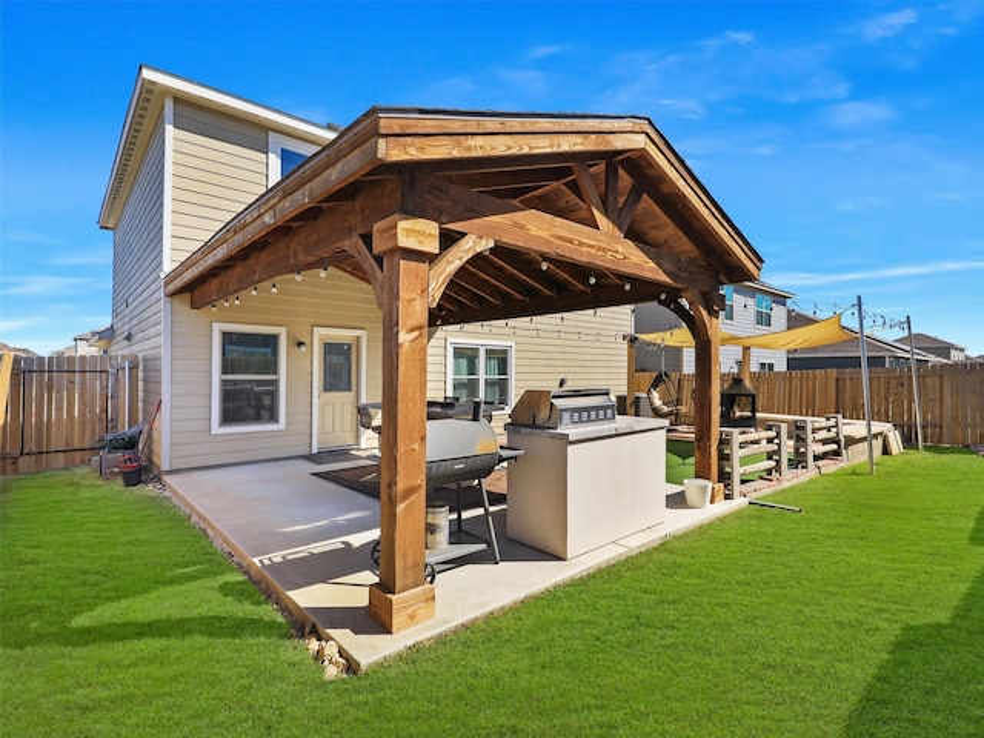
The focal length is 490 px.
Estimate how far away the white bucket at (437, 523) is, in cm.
329.1
